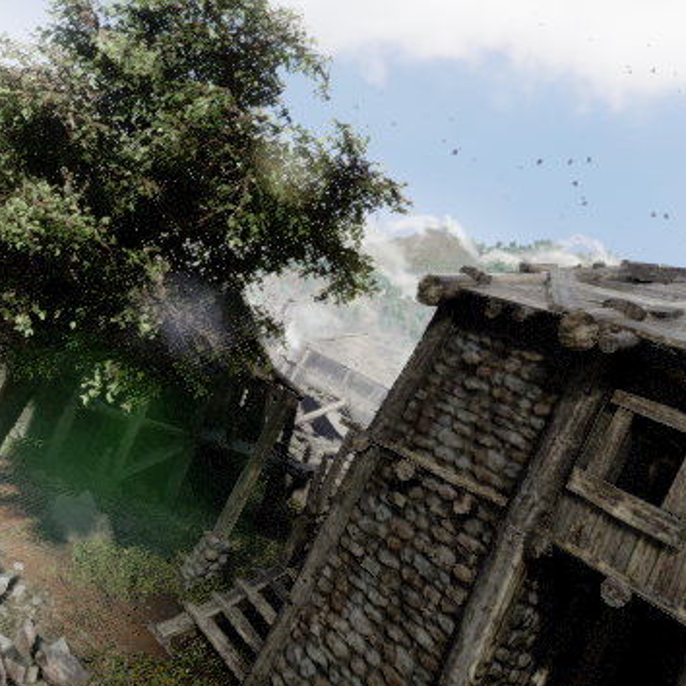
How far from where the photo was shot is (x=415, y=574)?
1000 cm

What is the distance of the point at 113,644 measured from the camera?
1133cm

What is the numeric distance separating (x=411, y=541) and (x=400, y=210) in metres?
7.31

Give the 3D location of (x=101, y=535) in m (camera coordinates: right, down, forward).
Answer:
(-5.88, 4.52, 15.18)

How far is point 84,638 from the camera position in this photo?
11.1 m

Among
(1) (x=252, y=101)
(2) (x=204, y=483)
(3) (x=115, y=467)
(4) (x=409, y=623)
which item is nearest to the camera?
(4) (x=409, y=623)

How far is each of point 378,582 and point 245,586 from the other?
4.09 meters

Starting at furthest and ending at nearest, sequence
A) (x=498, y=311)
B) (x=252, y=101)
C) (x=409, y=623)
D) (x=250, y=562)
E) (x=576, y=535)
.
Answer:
(x=250, y=562) → (x=252, y=101) → (x=498, y=311) → (x=409, y=623) → (x=576, y=535)

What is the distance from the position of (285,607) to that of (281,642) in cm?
48

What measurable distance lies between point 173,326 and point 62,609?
5.50m

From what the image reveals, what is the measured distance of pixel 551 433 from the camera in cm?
954

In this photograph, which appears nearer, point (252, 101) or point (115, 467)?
point (252, 101)

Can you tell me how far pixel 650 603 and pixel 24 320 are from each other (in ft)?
29.8

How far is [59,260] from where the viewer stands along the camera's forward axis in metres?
9.66

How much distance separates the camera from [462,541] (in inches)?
383

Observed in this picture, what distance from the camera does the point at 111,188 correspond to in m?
11.9

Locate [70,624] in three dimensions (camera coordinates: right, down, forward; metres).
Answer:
(-4.89, 4.88, 11.37)

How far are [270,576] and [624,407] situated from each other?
789 centimetres

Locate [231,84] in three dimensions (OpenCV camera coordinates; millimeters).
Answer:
(-2370, -5525, 12291)

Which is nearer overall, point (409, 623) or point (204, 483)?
point (409, 623)

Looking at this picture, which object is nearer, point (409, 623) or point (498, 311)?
point (409, 623)

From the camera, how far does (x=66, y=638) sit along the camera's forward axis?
428 inches

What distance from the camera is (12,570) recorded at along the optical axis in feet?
39.9
